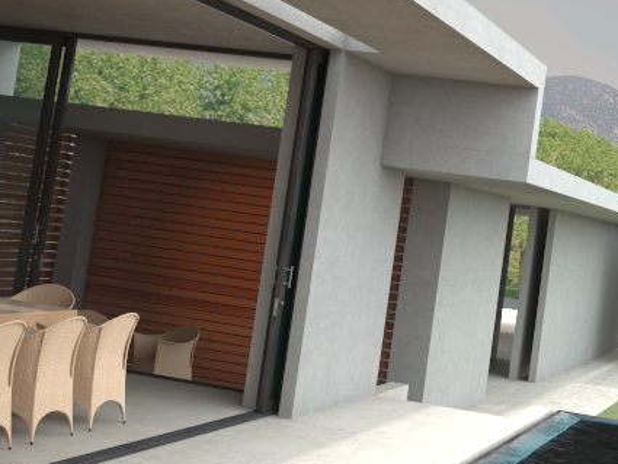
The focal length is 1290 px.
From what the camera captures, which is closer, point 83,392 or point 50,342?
point 50,342

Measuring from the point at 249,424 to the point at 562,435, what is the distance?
10.5 feet

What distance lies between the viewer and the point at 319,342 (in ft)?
38.9

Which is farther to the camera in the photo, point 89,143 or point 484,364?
point 484,364

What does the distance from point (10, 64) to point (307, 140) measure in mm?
3752

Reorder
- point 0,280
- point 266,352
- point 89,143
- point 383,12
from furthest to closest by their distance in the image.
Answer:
1. point 89,143
2. point 0,280
3. point 266,352
4. point 383,12

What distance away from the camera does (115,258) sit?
17258 mm

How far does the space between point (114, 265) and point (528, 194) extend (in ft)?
18.0

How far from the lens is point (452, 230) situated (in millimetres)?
15644

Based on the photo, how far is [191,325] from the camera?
15.5m

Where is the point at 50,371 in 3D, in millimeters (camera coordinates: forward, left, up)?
(9249, 1752, -942)

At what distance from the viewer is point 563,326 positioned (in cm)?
2386

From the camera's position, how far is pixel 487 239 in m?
17.4

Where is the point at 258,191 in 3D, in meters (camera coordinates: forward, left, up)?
(16.56, 0.63, 0.53)

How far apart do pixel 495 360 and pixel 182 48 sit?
548 inches

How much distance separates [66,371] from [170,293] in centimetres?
752

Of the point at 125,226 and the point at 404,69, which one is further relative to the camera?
the point at 125,226

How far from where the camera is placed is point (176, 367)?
1508cm

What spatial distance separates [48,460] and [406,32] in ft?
13.0

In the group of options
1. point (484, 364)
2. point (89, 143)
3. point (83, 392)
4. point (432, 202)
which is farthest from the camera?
point (484, 364)

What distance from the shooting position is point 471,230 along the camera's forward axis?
16509mm

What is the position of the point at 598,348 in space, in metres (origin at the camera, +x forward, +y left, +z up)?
(28.47, -6.45, -2.62)

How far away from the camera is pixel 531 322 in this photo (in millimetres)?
22730
